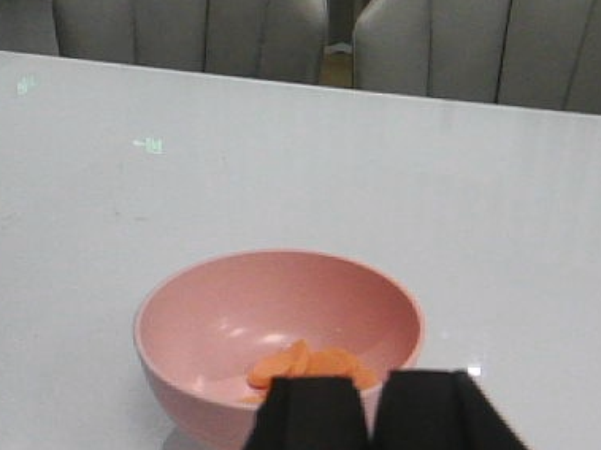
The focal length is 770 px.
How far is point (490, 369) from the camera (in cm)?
43.9
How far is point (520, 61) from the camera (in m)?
1.315
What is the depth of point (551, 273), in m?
0.547
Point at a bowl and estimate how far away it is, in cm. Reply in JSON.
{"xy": [232, 309], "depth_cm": 42.9}
